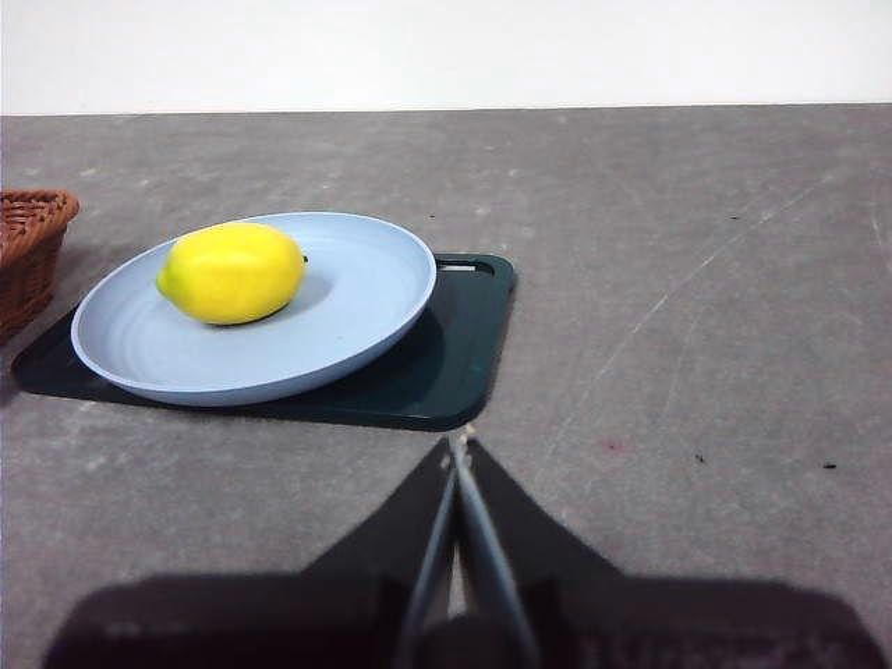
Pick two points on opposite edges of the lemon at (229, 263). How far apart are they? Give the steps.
Physical size: about 5.7 cm
Opposite edges: (229, 222), (229, 324)
Apparent size = 324 - 222 = 102 px
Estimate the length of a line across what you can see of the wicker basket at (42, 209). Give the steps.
Physical size: about 8.0 cm
Opposite edges: (39, 190), (39, 311)
Apparent size = 311 - 190 = 121 px
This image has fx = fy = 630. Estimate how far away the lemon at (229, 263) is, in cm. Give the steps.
Distance = focal length * physical size / apparent size = 630 * 5.7 / 102 = 35.2 cm
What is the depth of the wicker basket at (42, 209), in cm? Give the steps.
Distance = focal length * physical size / apparent size = 630 * 8.0 / 121 = 41.7 cm
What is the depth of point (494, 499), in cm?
10.0
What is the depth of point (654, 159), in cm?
56.2
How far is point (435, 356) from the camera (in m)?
0.336
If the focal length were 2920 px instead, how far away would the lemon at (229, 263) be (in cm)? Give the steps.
Distance = focal length * physical size / apparent size = 2920 * 5.7 / 102 = 163.2 cm
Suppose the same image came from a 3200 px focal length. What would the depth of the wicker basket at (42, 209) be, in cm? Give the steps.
Distance = focal length * physical size / apparent size = 3200 * 8.0 / 121 = 211.6 cm
